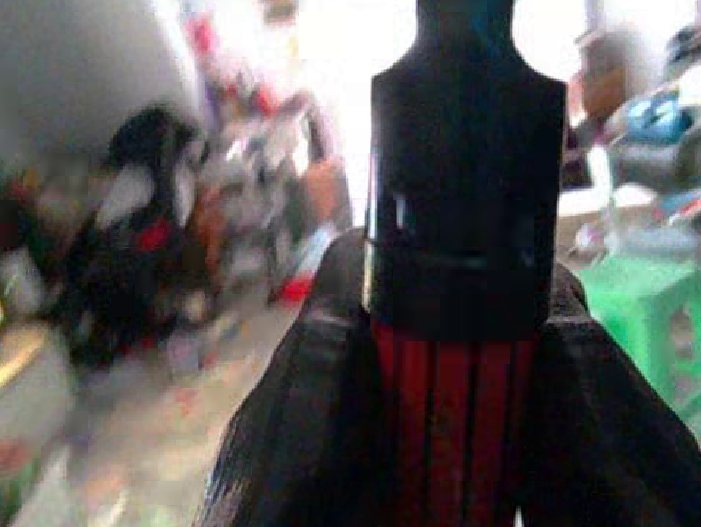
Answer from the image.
> How far from the ribbed red handle at x=449, y=460 is the point at x=374, y=394? Report lengths in cm.
1.2 cm
> Find the depth of the point at x=487, y=284. Report lengths in cm.
6.1 cm
> Estimate how far from the lens the ribbed red handle at x=449, y=460 is. Report lengths in cm.
7.0 cm
> What distance separates the point at x=487, y=435 from the camera? Report lengths in cm.
6.8 cm
> What depth does the camera see the point at x=374, y=394 at? Report lengths in cm.
6.8 cm
> I'd like to know the distance between the point at x=530, y=438 and the point at x=402, y=342. Report lengths in cm.
2.0 cm
